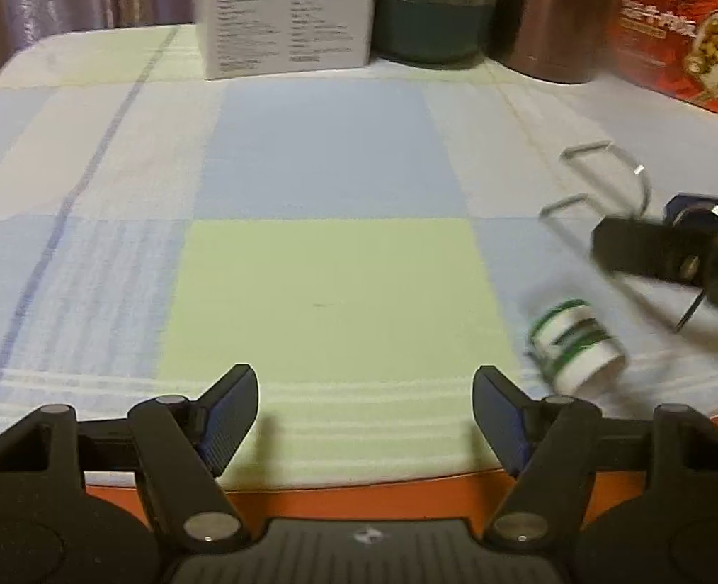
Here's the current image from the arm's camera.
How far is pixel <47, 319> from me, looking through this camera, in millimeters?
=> Estimated at 206 millimeters.
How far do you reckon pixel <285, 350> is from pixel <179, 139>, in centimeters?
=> It comes to 17.4 centimeters.
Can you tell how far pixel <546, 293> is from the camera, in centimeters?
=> Approximately 24.4 centimeters.
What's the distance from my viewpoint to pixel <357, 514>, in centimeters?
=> The camera is 16.7 centimeters from pixel <357, 514>.
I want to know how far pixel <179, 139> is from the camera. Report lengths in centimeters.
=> It's roughly 30.8 centimeters from the lens.
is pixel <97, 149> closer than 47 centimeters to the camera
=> Yes
